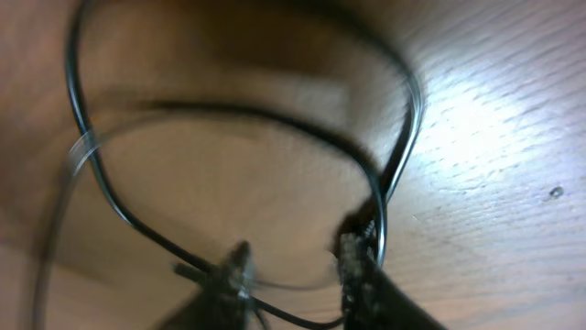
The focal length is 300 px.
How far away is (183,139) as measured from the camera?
0.13 metres

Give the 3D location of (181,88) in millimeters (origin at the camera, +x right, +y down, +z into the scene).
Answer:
(-41, -28, 112)

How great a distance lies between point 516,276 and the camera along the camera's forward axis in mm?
132

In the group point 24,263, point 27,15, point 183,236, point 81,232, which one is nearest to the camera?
point 27,15

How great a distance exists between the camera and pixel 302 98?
10.3 centimetres

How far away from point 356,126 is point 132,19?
3.33 inches

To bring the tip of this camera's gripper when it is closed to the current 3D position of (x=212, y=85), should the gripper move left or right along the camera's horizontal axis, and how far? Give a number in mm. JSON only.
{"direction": "left", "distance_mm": 28}

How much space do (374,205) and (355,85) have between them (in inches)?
2.10

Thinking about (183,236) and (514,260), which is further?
(183,236)

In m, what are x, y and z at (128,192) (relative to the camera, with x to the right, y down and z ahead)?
(-0.087, 0.016, 0.160)

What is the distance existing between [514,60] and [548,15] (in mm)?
12

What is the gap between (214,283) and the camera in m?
0.07

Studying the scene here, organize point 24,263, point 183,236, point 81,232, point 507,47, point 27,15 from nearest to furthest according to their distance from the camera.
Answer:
point 507,47 → point 27,15 → point 183,236 → point 81,232 → point 24,263

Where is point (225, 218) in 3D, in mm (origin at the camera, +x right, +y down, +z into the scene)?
(-33, 28, 154)

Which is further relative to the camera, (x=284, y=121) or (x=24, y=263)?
(x=24, y=263)

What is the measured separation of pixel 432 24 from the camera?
0.08 m

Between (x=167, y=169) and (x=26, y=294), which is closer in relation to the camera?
(x=167, y=169)

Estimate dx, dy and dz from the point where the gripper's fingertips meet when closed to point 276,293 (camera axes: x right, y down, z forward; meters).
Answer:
(-0.009, 0.048, 0.095)

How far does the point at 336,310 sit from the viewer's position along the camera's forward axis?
0.18 meters

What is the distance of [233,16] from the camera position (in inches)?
3.60

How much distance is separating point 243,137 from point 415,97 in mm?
65

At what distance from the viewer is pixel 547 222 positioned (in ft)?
0.36

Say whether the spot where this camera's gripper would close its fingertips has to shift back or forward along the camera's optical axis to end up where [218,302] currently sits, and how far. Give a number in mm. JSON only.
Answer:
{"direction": "back", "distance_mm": 34}

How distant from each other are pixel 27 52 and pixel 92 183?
7.2 centimetres

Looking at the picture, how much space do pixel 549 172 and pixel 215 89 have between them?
0.12 m

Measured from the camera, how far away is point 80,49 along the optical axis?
111 mm

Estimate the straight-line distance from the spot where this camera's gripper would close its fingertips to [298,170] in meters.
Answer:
0.04
